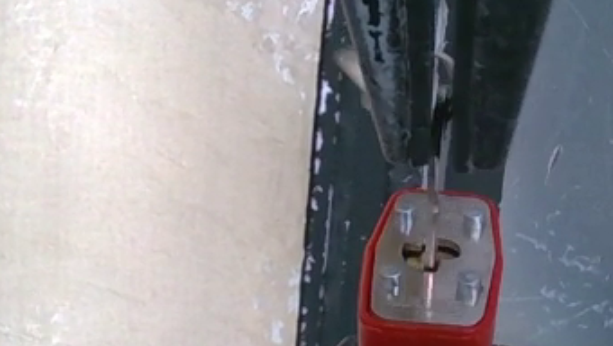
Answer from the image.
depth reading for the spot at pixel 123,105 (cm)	40.9
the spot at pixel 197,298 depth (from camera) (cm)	41.9
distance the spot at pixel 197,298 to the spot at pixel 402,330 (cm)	33.0
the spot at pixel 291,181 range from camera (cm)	42.7
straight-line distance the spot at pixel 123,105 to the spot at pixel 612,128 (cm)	27.8
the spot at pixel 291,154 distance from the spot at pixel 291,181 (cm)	1.4
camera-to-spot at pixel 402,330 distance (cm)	9.9
